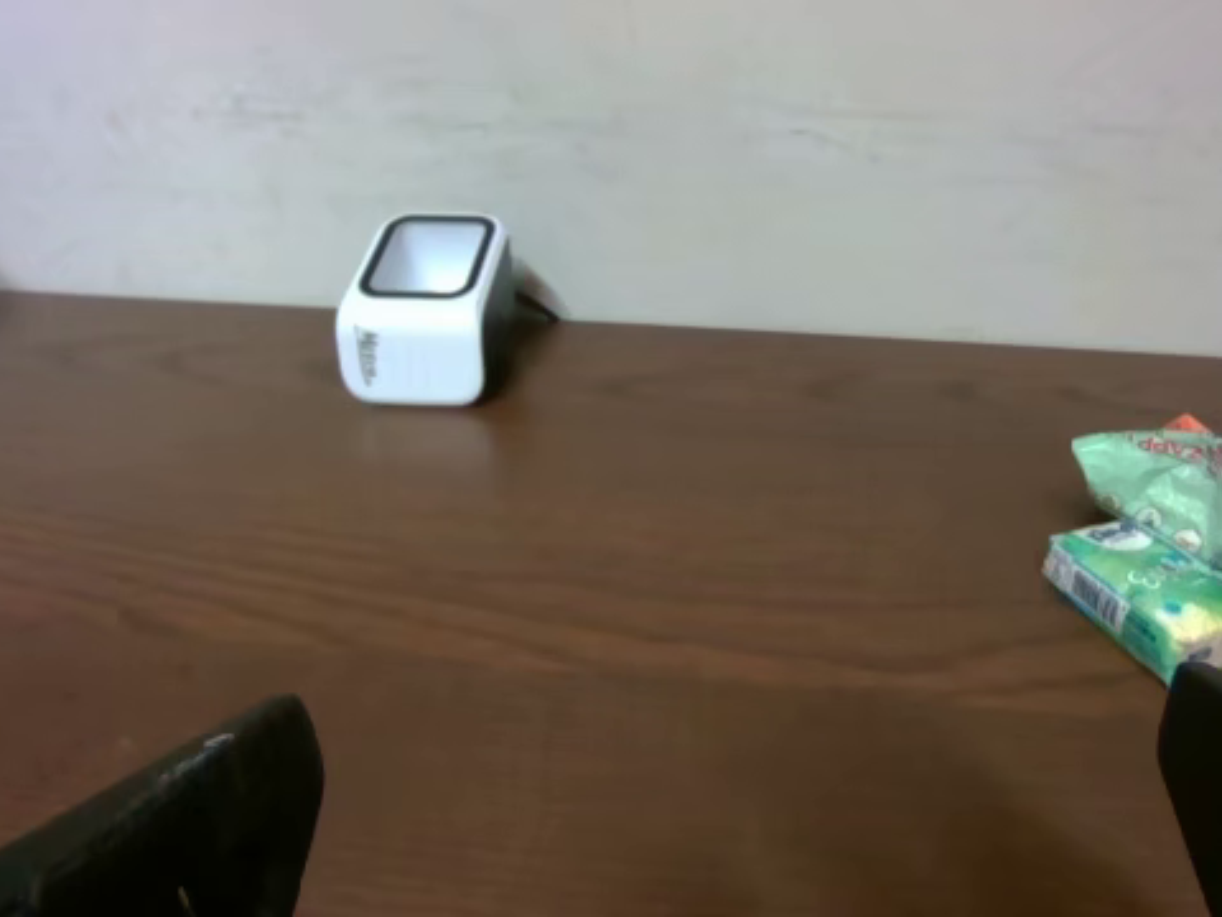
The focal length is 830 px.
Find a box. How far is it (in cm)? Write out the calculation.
Pixel: (1157, 594)
Edge pixels: (1122, 645), (1181, 556)
Apparent span = sqrt((1181 - 1122)**2 + (645 - 556)**2) = 107 px
Real span ~ 4.5 cm
Depth = focal length * real span / apparent span = 830 * 4.5 / 107 = 34.9 cm
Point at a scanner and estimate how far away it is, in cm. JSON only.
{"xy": [426, 312], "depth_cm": 48.2}
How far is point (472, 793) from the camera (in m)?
0.280
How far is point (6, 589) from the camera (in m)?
0.363
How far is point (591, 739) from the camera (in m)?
0.300
